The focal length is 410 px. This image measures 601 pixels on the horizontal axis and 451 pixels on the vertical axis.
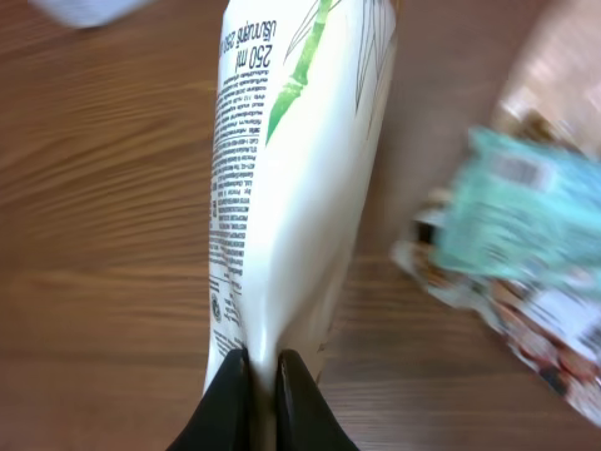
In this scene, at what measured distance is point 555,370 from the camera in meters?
0.25

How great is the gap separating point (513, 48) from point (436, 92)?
0.167 ft

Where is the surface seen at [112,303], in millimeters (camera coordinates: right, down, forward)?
(-162, 67, 334)

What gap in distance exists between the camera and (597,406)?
0.766 feet

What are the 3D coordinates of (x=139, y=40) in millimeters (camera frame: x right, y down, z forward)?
(-134, -154, 325)

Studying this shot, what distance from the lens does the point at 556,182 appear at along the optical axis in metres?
0.21

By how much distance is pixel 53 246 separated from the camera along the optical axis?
348mm

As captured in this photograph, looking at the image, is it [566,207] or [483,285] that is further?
[483,285]

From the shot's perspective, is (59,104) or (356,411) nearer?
(356,411)

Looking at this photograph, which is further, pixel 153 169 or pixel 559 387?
pixel 153 169

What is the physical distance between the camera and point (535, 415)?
26.6 cm

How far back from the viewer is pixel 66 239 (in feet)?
1.13

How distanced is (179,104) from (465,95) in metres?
0.21

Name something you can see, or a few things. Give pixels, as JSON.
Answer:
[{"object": "white pouch", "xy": [306, 188]}]

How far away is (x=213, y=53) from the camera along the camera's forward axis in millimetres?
311

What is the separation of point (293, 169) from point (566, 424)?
276mm

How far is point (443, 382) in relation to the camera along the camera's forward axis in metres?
0.28

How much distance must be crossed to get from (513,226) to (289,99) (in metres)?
0.17
